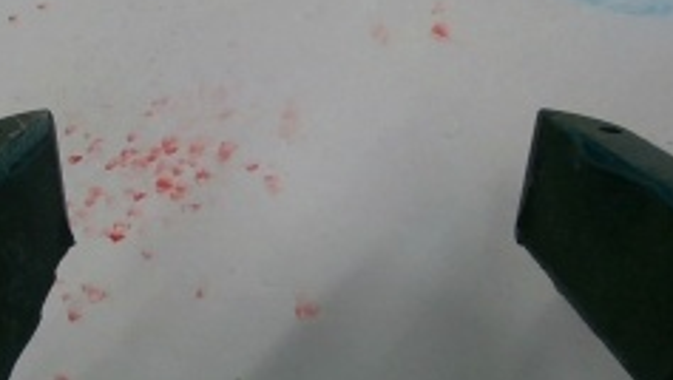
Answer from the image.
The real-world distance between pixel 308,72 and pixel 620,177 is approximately 3 inches.
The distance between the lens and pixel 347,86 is 6 inches.
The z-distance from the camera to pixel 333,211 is 5 inches.
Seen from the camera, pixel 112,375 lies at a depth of 5 inches.
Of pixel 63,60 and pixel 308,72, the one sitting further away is pixel 63,60.
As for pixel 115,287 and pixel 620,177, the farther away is pixel 115,287.
